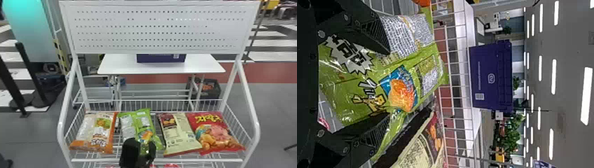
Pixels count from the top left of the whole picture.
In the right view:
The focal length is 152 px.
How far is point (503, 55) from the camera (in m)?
1.07
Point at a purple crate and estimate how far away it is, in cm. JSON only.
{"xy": [491, 92], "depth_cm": 116.9}
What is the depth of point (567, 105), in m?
4.33
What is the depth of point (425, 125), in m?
0.27
